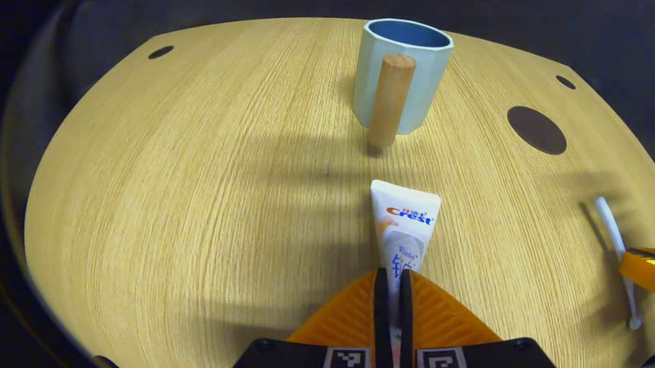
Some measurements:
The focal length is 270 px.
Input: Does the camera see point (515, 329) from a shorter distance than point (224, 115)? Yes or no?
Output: yes
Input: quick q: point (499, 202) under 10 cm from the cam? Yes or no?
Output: no
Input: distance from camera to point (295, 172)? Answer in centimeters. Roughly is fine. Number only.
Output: 23
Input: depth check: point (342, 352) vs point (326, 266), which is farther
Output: point (326, 266)
